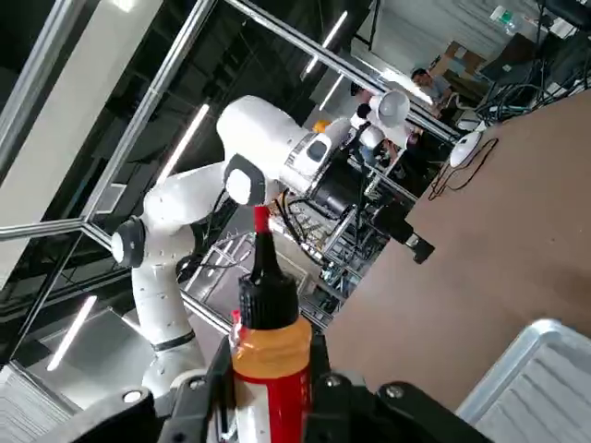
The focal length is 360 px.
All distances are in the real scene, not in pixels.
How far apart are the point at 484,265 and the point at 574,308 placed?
23.3 centimetres

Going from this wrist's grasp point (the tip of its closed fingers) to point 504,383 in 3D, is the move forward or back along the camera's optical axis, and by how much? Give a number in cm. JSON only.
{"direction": "forward", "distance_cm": 22.0}

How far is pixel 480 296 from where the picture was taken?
21.19 inches

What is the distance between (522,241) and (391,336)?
34.5cm

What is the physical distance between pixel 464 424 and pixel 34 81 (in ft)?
3.986

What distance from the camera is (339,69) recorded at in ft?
4.442

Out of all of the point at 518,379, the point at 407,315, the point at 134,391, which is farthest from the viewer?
the point at 407,315

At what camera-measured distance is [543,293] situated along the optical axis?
415 millimetres

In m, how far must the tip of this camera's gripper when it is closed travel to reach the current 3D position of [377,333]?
0.752

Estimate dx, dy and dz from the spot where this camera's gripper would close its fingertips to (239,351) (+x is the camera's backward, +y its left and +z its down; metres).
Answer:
(0.029, 0.012, -0.009)

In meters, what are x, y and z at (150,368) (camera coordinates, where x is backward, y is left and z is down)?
(-0.793, 0.325, 0.325)

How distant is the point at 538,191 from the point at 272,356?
2.023 feet

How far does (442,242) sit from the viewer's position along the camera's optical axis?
2.740ft

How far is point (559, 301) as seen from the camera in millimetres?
385

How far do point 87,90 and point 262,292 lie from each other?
3.018 metres

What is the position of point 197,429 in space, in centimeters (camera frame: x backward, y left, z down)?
(-8.3, 2.3, 4.8)

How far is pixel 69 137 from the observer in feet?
8.555

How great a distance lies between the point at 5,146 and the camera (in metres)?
0.995

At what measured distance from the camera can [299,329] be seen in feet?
0.426

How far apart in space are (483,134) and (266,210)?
117.2 cm

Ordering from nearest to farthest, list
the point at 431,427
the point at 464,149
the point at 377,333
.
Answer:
1. the point at 431,427
2. the point at 377,333
3. the point at 464,149

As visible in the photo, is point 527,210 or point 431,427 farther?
point 527,210

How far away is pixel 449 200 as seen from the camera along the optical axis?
3.294 feet

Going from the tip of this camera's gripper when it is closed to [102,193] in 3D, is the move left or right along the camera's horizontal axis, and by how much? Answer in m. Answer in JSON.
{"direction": "left", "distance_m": 0.834}

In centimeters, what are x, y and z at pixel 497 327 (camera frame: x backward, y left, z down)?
(-45.5, -25.7, 13.4)

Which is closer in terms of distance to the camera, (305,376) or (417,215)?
(305,376)

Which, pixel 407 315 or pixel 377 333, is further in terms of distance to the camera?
pixel 377 333
